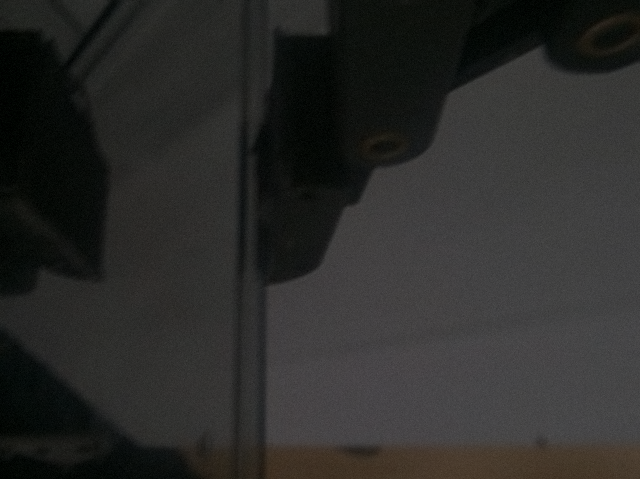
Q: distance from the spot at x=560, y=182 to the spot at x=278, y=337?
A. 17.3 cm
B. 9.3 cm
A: A
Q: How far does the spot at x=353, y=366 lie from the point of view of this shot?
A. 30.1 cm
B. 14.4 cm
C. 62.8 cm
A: A
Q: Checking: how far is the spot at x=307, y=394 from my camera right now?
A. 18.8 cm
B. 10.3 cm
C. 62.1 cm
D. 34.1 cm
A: D
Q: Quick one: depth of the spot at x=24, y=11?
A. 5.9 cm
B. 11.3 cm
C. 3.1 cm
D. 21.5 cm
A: D
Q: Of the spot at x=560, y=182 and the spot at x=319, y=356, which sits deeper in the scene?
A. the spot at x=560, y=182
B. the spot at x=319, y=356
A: B
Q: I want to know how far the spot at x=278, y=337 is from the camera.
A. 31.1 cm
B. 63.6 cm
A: A
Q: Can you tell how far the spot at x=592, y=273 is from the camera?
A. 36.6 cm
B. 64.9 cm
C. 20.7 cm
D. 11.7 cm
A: C
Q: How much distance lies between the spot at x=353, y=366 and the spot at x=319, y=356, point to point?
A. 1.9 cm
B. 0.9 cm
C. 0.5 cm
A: A
